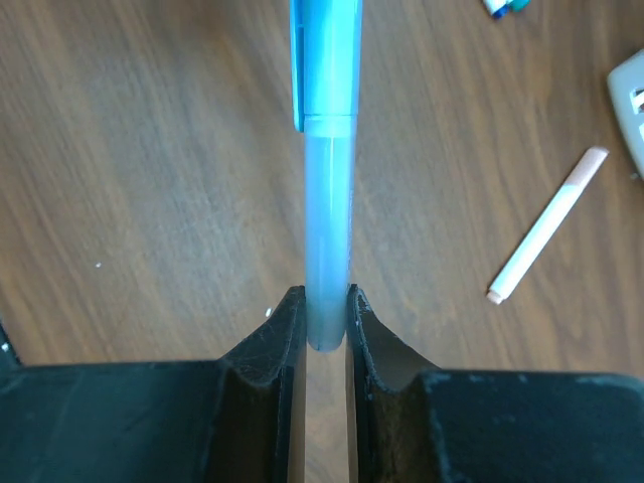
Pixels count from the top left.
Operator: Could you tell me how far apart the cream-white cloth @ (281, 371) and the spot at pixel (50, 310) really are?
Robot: I can't tell, because I don't see any cream-white cloth.
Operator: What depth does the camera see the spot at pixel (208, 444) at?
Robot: About 37 mm.
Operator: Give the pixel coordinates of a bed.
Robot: I can't spot any bed.
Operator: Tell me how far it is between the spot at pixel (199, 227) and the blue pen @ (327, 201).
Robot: About 155 mm.
